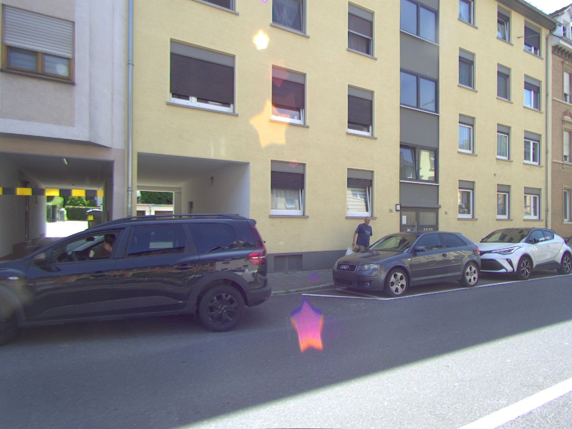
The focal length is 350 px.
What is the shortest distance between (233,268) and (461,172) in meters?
13.3

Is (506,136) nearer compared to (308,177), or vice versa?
(308,177)

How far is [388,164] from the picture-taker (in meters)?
12.9

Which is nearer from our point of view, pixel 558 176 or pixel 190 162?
pixel 190 162

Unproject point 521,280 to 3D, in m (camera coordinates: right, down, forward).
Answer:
(6.46, 1.73, 9.33)

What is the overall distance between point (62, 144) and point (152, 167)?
17.6 ft

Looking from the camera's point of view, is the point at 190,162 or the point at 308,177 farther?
the point at 190,162

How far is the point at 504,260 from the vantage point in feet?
32.4

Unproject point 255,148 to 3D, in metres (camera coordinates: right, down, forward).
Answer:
(-0.87, -1.85, 10.36)

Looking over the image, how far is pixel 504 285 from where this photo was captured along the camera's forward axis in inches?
332

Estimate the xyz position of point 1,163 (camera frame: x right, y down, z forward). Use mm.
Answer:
(-7633, -1317, 9877)

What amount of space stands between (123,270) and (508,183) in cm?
1794

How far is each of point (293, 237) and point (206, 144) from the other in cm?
371

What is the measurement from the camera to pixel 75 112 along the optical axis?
7.81 metres

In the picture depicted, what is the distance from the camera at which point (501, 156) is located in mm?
16598

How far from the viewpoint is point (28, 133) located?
25.1ft

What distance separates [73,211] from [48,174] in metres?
23.4

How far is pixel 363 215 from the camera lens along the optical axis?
1116 centimetres

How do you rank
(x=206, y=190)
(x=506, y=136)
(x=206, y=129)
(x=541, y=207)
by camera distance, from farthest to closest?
(x=541, y=207)
(x=506, y=136)
(x=206, y=190)
(x=206, y=129)

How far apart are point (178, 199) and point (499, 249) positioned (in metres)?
15.8

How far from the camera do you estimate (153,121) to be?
9.04 m

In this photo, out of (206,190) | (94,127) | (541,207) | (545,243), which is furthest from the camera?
(541,207)

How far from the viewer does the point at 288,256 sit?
1102 centimetres
